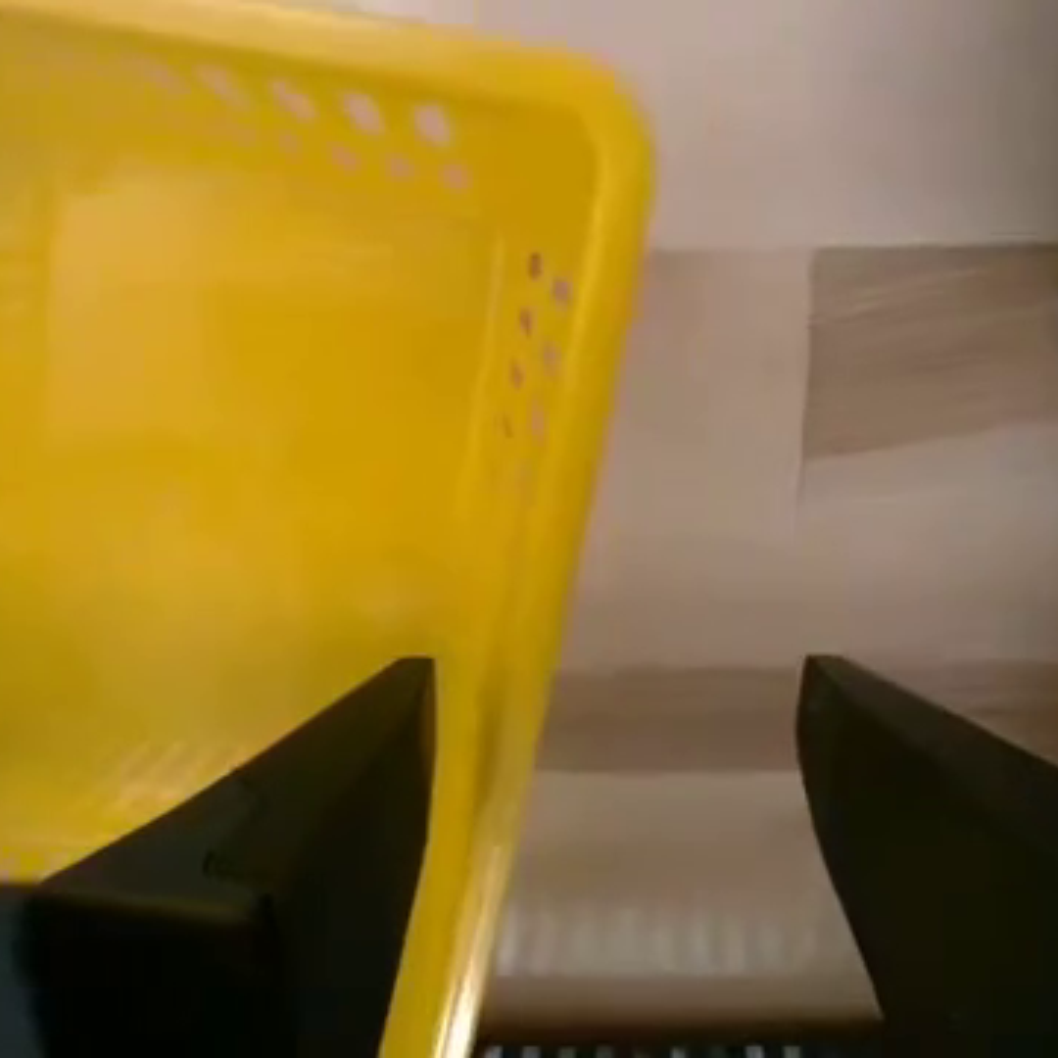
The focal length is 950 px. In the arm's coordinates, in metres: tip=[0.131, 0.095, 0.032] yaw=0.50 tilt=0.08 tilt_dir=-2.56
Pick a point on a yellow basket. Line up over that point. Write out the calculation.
Yellow basket: at (104, 295)
Where the gripper would land: (617, 543)
Offset right in the picture ≈ -0.072 m
Offset up in the picture ≈ 0.041 m
Picture right, in the arm's axes = (cos(yaw), sin(yaw)) = (cos(0.50), sin(0.50)) = (0.878, 0.479)
Picture up, in the arm's axes = (-sin(yaw), cos(yaw)) = (-0.479, 0.878)
Move = offset right · picture right + offset up · picture up = -0.072 · (0.878, 0.479) + 0.041 · (-0.479, 0.878) = (-0.083, 0.002) m
Goal = tip + move = (0.131, 0.095) + (-0.083, 0.002) = (0.048, 0.097) m
Length of the move = √((-0.083)² + 0.002²) = 0.083 m
Lined up before the move (within 0.02 m)? 0.083 ≥ 0.02, so no
